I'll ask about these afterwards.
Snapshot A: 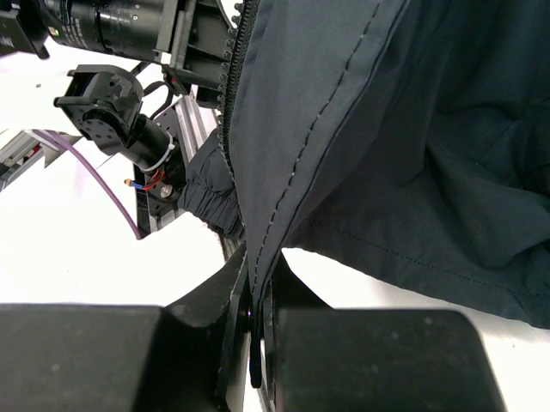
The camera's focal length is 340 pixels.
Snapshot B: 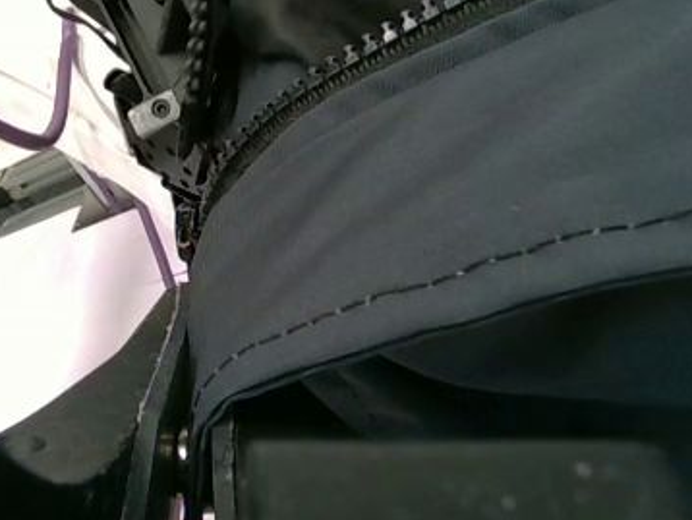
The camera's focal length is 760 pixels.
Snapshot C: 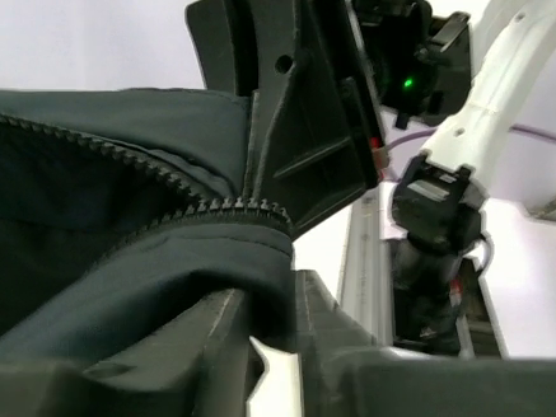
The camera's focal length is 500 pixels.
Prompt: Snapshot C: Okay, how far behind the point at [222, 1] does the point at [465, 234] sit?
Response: The point at [465, 234] is 258 mm farther back.

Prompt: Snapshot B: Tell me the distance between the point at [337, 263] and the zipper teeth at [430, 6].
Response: My estimate is 41 mm.

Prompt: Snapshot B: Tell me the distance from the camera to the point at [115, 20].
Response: I'd estimate 232 mm.

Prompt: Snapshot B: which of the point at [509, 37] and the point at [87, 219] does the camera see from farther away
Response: The point at [87, 219] is farther.

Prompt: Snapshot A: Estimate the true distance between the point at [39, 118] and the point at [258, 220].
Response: Looks like 422 mm.

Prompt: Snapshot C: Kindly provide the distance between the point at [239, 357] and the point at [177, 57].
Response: About 732 mm.

